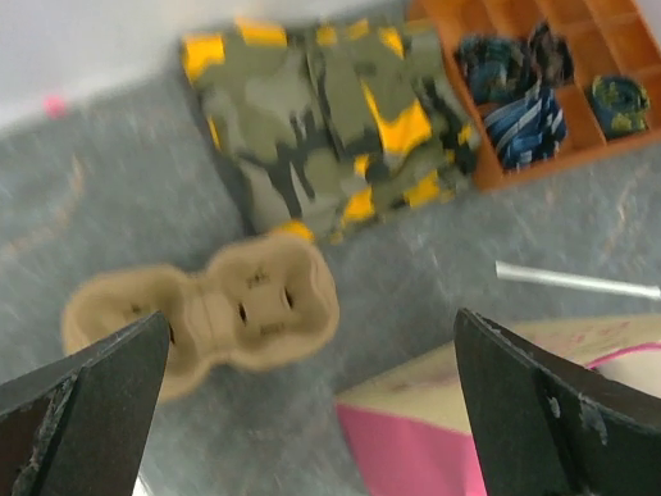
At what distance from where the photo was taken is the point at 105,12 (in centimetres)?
45.0

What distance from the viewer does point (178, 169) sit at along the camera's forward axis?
0.527 meters

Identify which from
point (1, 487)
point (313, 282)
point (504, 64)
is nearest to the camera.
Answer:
point (1, 487)

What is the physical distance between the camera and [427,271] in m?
0.578

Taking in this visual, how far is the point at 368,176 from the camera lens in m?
0.549

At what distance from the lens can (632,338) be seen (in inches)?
12.19

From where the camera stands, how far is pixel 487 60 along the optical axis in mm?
593

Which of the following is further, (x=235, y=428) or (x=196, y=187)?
(x=196, y=187)

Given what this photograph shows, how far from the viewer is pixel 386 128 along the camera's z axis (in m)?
0.566

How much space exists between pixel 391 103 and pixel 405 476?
0.393 m

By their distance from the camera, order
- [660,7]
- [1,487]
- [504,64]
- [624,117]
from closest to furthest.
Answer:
[1,487], [504,64], [624,117], [660,7]

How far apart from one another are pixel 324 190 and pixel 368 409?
0.230 metres

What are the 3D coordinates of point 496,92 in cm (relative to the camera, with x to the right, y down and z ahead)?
(19.3, -18.0, 59.2)

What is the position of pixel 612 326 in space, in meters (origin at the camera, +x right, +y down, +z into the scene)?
(0.198, 0.055, 0.356)

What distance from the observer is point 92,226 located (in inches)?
19.20

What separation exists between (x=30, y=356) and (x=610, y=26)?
82.8 centimetres

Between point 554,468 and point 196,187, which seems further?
point 196,187

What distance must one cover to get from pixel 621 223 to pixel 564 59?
229 mm

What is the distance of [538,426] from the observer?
0.309 ft

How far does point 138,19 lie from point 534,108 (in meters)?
0.434

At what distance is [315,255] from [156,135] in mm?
234

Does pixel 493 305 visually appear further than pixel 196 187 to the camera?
Yes

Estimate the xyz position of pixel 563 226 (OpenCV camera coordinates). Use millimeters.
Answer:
(297, -28, 650)
